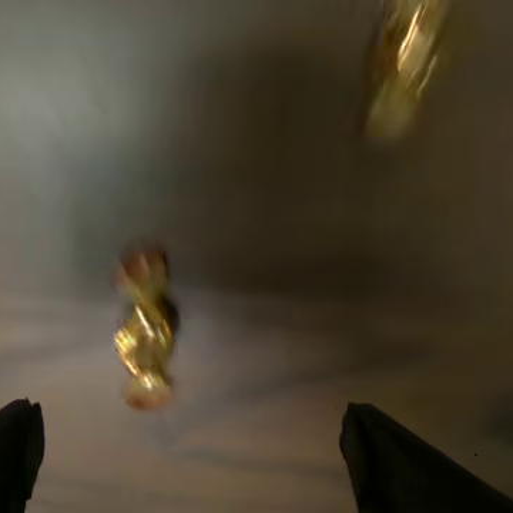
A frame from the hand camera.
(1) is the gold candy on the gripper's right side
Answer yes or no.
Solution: no
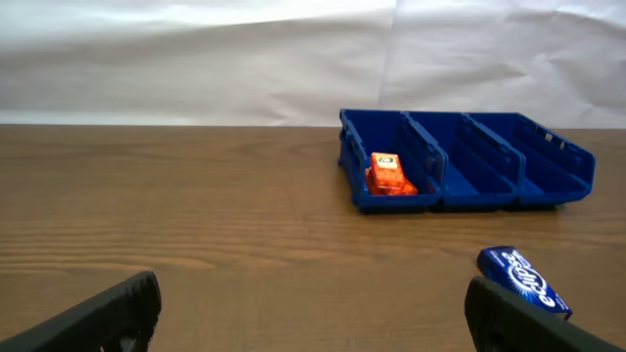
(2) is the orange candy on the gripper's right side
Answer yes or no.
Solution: yes
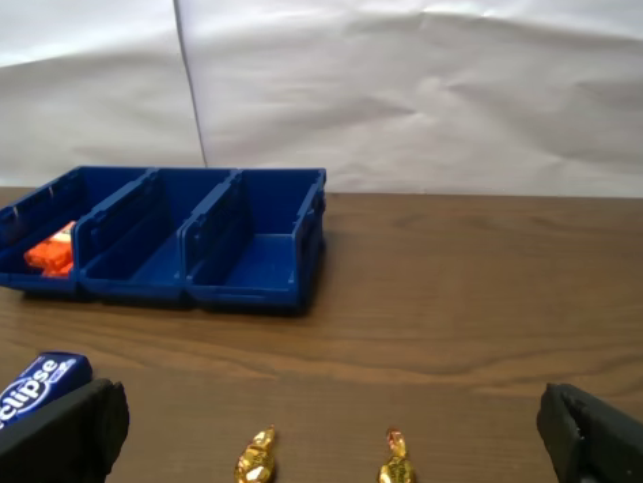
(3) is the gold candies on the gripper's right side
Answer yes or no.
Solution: no
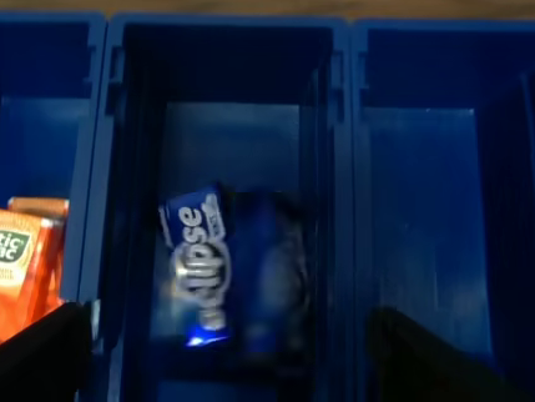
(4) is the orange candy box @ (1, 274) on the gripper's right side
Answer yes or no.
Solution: no
